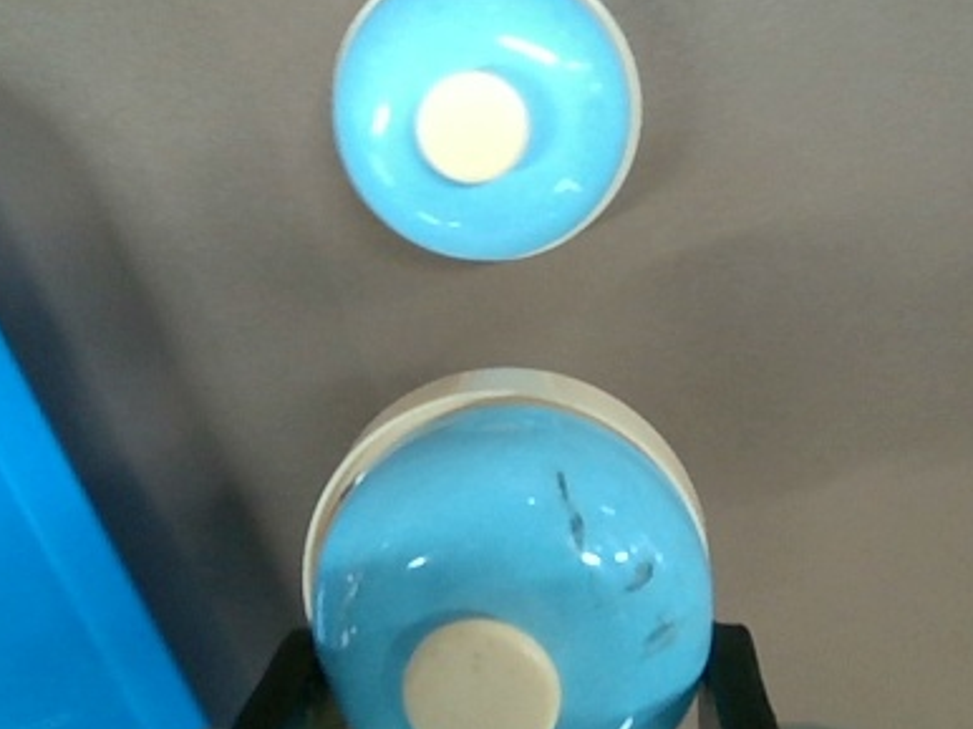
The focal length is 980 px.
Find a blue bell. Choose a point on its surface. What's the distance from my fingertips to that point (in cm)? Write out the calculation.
Where the fingertips would meet: at (516, 669), depth ~ 16.4 cm
Blue bell: at (510, 616), depth ~ 11.8 cm
Forward = object depth - fingertip depth = 11.8 - 16.4 = -4.6 cm
Right of the fingertips ~ 0.2 cm
Down from the fingertips ~ -2.3 cm
Distance = sqrt(forward**2 + right**2 + down**2) = sqrt((-4.6)**2 + 0.2**2 + (-2.3)**2) = 5.1 cm
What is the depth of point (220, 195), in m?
0.217
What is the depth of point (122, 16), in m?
0.206
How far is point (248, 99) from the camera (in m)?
0.211
